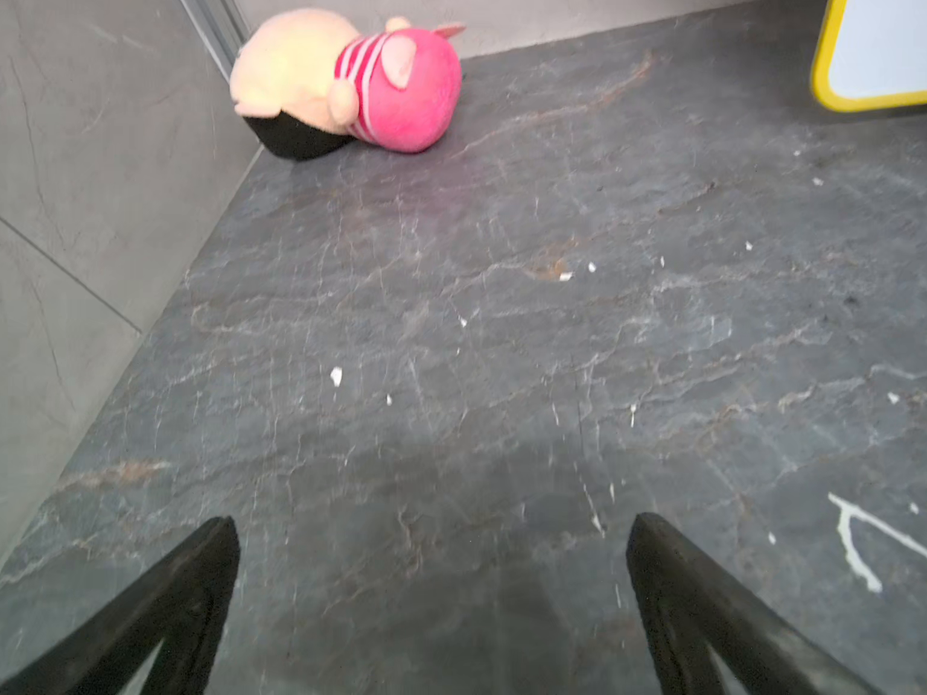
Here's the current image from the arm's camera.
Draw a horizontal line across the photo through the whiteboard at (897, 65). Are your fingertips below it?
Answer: yes
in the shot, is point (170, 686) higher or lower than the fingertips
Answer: lower
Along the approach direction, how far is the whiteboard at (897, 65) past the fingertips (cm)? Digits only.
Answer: 16.6
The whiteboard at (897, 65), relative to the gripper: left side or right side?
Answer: right
